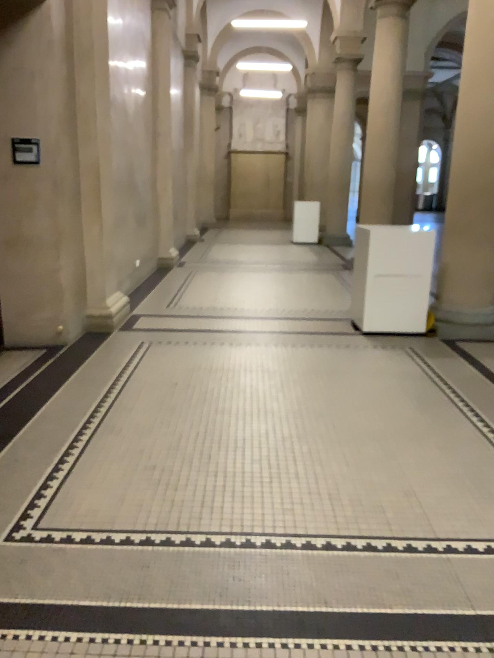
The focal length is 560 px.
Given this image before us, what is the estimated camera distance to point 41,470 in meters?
2.69

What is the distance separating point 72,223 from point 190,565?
3406 millimetres

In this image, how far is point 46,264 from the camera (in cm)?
462

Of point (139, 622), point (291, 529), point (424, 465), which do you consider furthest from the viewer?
point (424, 465)

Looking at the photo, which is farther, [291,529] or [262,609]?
[291,529]

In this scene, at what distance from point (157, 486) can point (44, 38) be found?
3550 millimetres

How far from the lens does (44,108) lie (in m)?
4.34

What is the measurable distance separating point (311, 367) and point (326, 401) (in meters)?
0.67

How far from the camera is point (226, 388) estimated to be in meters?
3.82

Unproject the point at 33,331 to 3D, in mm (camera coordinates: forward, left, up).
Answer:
(4730, 1827, -39)

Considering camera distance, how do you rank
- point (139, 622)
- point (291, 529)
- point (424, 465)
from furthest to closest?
point (424, 465), point (291, 529), point (139, 622)

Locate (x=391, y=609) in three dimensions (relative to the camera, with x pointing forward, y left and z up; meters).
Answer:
(1.87, -0.48, -0.95)

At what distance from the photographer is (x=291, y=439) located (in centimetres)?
309

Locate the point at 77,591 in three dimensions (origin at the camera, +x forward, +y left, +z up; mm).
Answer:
(1922, 591, -915)

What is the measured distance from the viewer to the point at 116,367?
165 inches

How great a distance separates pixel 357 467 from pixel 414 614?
97 cm

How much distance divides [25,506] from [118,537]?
19.0 inches

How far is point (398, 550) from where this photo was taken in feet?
7.11

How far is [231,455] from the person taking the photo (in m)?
2.90

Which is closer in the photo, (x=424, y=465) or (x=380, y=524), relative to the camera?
(x=380, y=524)

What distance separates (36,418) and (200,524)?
1.48 meters

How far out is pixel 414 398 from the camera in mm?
3723

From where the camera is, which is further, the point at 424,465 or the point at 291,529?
the point at 424,465
